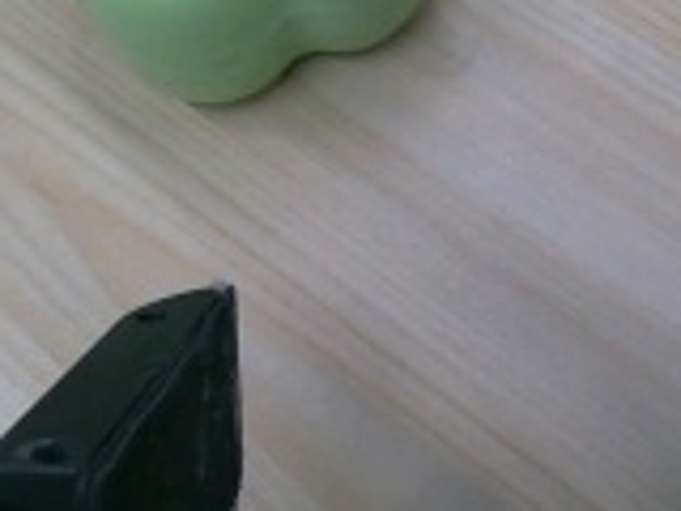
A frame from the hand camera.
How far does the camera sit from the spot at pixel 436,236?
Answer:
The camera is 14.0 centimeters from the spot at pixel 436,236.
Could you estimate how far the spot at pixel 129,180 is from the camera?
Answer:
Somewhere near 15.1 centimeters.
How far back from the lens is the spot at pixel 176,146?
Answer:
That's 15.2 centimeters.
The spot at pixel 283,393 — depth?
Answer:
The depth is 13.5 centimeters.
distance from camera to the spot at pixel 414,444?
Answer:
Its depth is about 12.9 centimeters.
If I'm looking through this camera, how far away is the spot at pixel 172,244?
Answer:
Somewhere near 14.6 centimeters.
